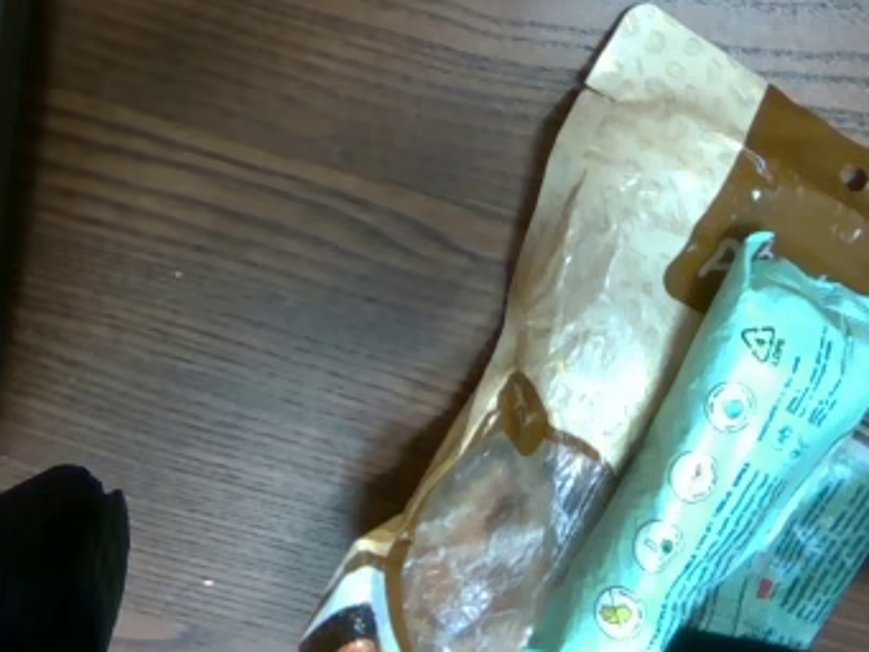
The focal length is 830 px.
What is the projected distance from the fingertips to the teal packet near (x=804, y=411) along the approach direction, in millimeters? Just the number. 89
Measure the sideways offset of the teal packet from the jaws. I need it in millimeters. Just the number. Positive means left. -73
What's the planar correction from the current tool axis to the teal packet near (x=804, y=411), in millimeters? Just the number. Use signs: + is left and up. [-73, -57]
